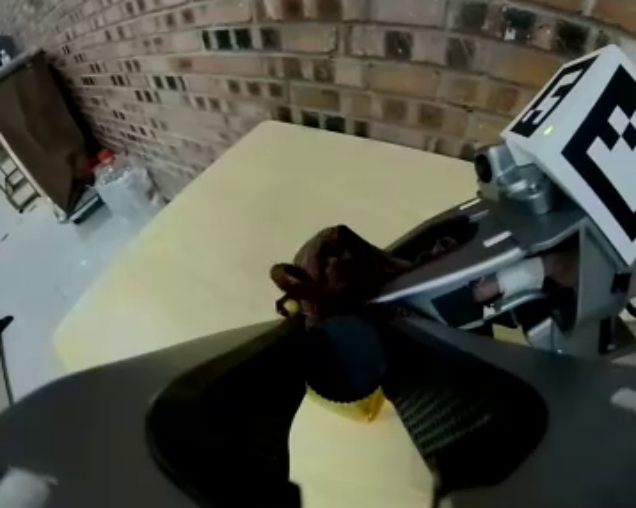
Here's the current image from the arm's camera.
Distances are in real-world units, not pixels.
Input: Distance of the spot at pixel (333, 414) relative to the spot at pixel (512, 334)?
Output: about 22.0 centimeters
Input: How far away does the spot at pixel (201, 86) sit from the point where this was shot?
Output: about 61.2 centimeters
Input: Less than 50 centimeters from the camera: is that where the spot at pixel (512, 334) is? Write 1 for yes and 0 for no.
Output: 1
